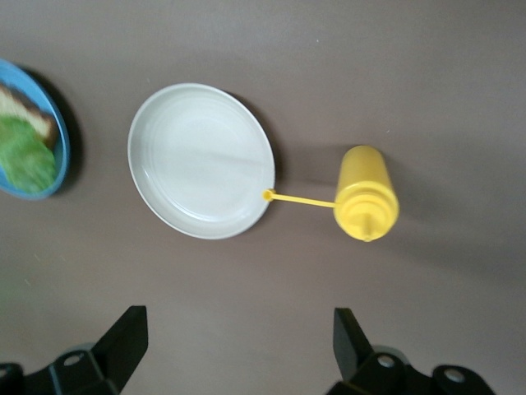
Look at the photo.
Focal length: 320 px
**Question:** Estimate how much forward motion is left before the fingertips draw level with the yellow squeeze bottle seen at column 366, row 209.
**Answer:** 2.9 inches

**Question:** Does the yellow squeeze bottle seen at column 366, row 209 sit on the left-hand side of the gripper in this picture? Answer yes or no.
**Answer:** No

